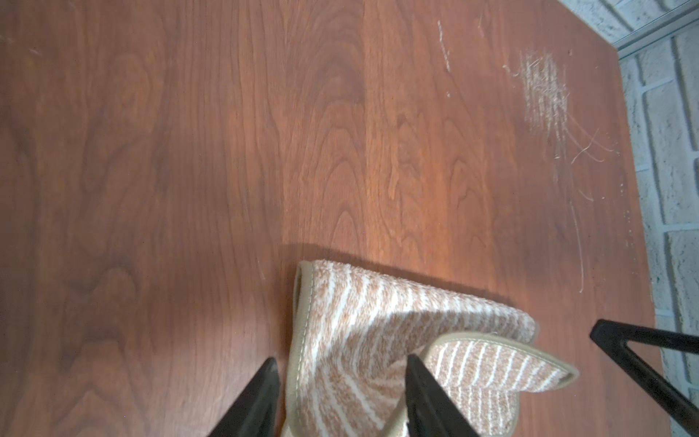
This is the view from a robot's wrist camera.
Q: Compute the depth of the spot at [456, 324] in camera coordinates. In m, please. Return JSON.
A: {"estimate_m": 0.202}
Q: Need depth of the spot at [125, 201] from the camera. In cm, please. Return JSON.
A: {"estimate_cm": 13.2}
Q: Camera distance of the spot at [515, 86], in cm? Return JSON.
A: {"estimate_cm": 30.3}
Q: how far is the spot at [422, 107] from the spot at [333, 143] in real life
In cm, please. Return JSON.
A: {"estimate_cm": 10.3}
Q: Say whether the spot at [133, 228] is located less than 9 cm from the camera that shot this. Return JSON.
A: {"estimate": false}
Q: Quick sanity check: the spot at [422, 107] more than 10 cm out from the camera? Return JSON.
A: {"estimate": true}
